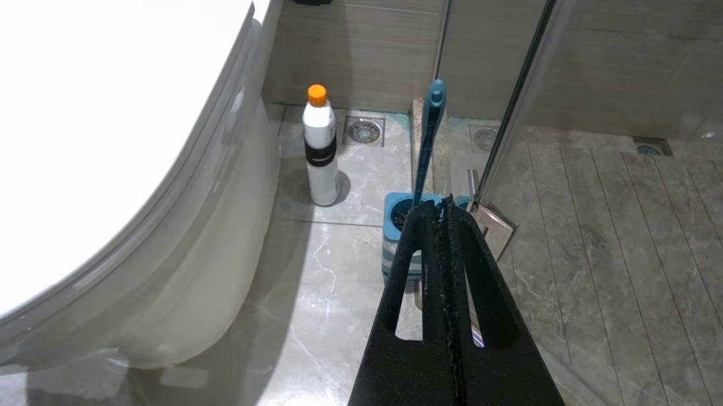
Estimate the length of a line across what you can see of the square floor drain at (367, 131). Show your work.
Physical size ≈ 9.5 cm
Edge pixels: (344, 130), (383, 132)
Size in pixels = sqrt((383 - 344)^2 + (132 - 130)^2) = 39 px
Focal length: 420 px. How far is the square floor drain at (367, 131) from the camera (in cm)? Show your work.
Depth = focal length * physical size / size in pixels = 420 * 9.5 / 39 = 102.3 cm
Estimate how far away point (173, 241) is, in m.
0.414
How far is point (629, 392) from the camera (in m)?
0.713
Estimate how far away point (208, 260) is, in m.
0.580
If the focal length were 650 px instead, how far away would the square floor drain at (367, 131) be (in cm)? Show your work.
Depth = focal length * physical size / size in pixels = 650 * 9.5 / 39 = 158.3 cm
